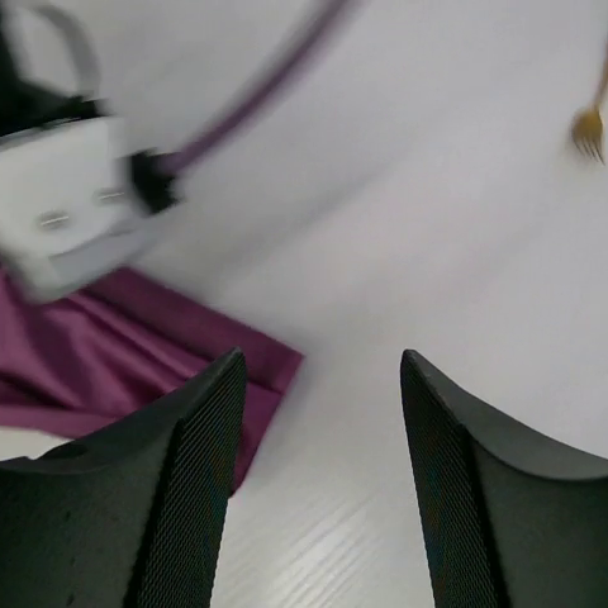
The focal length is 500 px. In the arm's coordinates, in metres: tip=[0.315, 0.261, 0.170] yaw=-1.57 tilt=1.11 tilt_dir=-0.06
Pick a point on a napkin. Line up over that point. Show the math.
Napkin: pixel (48, 362)
Spot straight below the gripper: (291, 393)
Offset right in the image ~ -0.135 m
Offset up in the image ~ 0.014 m
Image right, in the arm's axes = (cos(yaw), sin(yaw)) = (cos(-1.57), sin(-1.57)) = (0.001, -1.000)
Image up, in the arm's axes = (-sin(yaw), cos(yaw)) = (1.000, 0.001)
Move = offset right * image right + offset up * image up = -0.135 * (0.001, -1.000) + 0.014 * (1.000, 0.001) = (0.014, 0.135) m
New position = tip + move = (0.315, 0.261) + (0.014, 0.135) = (0.329, 0.396) m
Length of the move = sqrt(0.014**2 + 0.135**2) = 0.136 m
Lined up already (within 0.02 m)? 0.136 >= 0.02, so no
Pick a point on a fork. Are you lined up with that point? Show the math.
Fork: pixel (599, 95)
Spot straight below the gripper: (291, 393)
Offset right in the image ~ 0.232 m
Offset up in the image ~ 0.228 m
Image right, in the arm's axes = (cos(yaw), sin(yaw)) = (cos(-1.57), sin(-1.57)) = (0.001, -1.000)
Image up, in the arm's axes = (-sin(yaw), cos(yaw)) = (1.000, 0.001)
Move = offset right * image right + offset up * image up = 0.232 * (0.001, -1.000) + 0.228 * (1.000, 0.001) = (0.228, -0.232) m
New position = tip + move = (0.315, 0.261) + (0.228, -0.232) = (0.543, 0.029) m
Length of the move = sqrt(0.228**2 + (-0.232)**2) = 0.325 m
Lined up (within 0.02 m)? 0.325 >= 0.02, so no
